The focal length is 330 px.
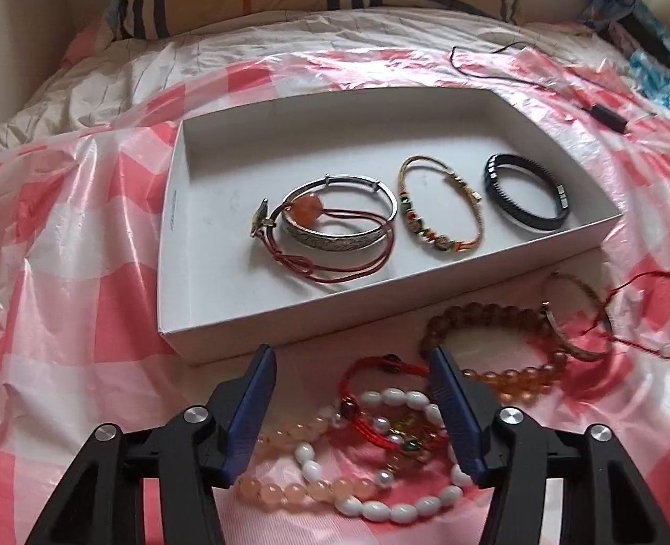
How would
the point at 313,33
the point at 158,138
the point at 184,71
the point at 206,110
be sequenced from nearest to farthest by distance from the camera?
the point at 158,138 < the point at 206,110 < the point at 184,71 < the point at 313,33

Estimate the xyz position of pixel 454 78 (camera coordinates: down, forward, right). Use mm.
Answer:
(-272, 376, 164)

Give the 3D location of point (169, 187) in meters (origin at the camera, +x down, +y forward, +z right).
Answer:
(-0.049, 0.167, -0.097)

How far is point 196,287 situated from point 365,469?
12.4 centimetres

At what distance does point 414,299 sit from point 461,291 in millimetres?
28

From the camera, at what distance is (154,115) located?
0.302 meters

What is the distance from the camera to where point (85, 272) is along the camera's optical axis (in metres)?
0.155

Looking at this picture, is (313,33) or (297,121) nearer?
(297,121)

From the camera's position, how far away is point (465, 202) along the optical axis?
0.207 m

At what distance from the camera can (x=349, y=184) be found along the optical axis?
21.2 cm

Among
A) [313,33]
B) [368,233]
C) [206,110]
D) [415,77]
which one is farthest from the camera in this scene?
[313,33]

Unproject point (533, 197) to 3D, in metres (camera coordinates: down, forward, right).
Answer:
(-0.057, 0.211, 0.151)

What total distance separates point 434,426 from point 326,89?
0.342 metres

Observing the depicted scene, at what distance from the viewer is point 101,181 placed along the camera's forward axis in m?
0.188

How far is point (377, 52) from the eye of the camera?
409mm

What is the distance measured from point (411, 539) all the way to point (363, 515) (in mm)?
20

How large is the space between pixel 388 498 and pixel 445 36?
74.7cm

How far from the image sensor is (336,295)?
4.95 inches

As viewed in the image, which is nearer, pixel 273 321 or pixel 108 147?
pixel 273 321

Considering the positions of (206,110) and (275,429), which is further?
(206,110)

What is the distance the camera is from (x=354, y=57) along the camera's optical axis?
1.291ft

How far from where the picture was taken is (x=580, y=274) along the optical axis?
0.171 m

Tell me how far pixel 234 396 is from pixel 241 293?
0.280 ft
